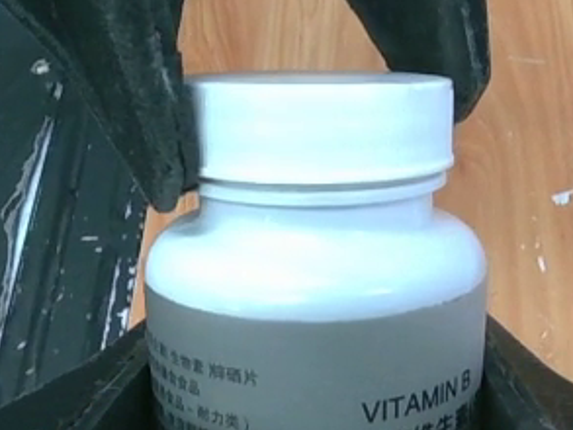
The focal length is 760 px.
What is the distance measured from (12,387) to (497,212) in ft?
0.86

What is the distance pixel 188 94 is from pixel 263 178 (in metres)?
0.01

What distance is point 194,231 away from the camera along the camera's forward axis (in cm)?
10.2

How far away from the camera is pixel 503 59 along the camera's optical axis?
1.466 feet

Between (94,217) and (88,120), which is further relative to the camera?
(88,120)

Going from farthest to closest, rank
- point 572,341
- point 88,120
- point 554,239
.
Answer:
point 88,120 > point 554,239 > point 572,341

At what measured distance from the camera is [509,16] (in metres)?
0.46

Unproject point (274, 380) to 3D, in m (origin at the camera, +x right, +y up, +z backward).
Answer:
(-0.001, -0.020, -0.092)

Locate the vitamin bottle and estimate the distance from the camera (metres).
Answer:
(315, 407), 0.092 metres

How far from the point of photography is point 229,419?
0.10m

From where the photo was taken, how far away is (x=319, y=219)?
94mm

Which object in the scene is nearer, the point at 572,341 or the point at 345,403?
the point at 345,403

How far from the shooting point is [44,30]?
113 millimetres

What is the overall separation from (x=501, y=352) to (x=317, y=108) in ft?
0.16

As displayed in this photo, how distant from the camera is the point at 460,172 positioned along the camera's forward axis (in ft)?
1.36

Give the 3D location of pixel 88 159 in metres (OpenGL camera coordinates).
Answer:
(-0.110, 0.031, -0.440)

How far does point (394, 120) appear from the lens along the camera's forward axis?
9.4 cm

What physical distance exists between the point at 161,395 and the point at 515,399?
48 millimetres
